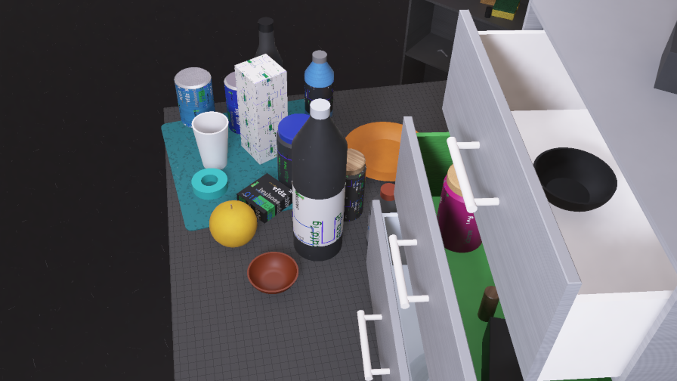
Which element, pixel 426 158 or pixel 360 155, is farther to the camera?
pixel 360 155

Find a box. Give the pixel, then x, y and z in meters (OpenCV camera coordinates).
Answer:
[261,105], at (-0.145, -0.159, 1.267)

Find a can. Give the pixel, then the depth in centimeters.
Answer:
(193, 94), 137.0 centimeters

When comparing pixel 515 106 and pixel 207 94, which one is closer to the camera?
pixel 515 106

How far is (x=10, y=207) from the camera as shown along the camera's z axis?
8.266ft

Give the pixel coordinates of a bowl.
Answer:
(575, 179)

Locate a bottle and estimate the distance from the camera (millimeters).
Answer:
(318, 81), 1394 millimeters

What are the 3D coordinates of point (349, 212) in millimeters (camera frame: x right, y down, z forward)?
(20, 39, 1240)

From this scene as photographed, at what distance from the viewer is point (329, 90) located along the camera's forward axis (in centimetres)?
142.0

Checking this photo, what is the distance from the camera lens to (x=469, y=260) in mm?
978

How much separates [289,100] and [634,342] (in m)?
1.033

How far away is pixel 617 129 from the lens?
672 mm

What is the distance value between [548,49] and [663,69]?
20.0 cm

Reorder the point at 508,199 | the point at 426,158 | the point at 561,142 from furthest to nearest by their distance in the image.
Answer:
1. the point at 426,158
2. the point at 561,142
3. the point at 508,199

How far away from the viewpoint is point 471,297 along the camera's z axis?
3.054ft

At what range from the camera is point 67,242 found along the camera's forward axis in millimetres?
2410

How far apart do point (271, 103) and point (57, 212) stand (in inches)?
60.92

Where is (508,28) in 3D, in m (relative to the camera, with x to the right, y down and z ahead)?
(0.542, -0.516, 2.161)

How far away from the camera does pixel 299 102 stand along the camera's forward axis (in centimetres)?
151.4

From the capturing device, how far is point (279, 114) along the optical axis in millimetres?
1314

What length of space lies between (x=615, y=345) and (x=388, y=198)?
1.801 ft
